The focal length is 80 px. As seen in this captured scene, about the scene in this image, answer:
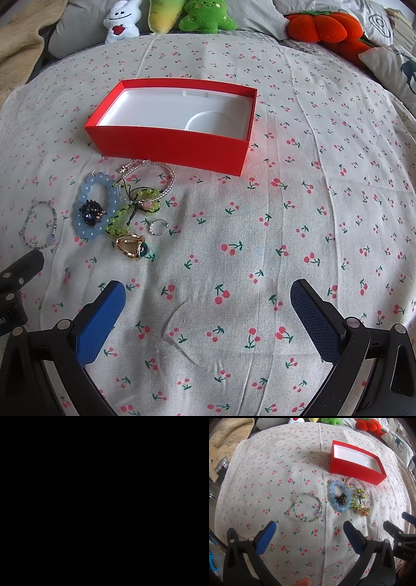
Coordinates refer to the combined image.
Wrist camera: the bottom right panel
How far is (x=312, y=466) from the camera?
208mm

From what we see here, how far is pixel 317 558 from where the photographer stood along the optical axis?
0.117 m

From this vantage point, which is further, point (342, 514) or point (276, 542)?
point (342, 514)

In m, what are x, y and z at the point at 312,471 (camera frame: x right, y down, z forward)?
(0.009, -0.073, 0.201)

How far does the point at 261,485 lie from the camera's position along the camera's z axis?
185 millimetres

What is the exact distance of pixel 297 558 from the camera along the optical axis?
4.66 inches

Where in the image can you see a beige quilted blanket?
(228, 439)

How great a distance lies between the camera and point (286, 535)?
0.142m

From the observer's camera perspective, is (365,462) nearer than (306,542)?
No

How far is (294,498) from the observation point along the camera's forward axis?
0.170m

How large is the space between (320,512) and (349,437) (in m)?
0.401

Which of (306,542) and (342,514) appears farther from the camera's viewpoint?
(342,514)

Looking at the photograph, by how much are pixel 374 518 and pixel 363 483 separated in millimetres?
106

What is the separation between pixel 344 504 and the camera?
0.167 m

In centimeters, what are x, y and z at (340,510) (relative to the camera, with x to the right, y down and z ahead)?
(6.7, 2.4, 16.3)

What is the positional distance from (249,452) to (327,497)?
464 mm

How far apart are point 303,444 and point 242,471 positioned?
261 millimetres

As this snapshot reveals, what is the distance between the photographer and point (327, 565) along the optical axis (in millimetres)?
110
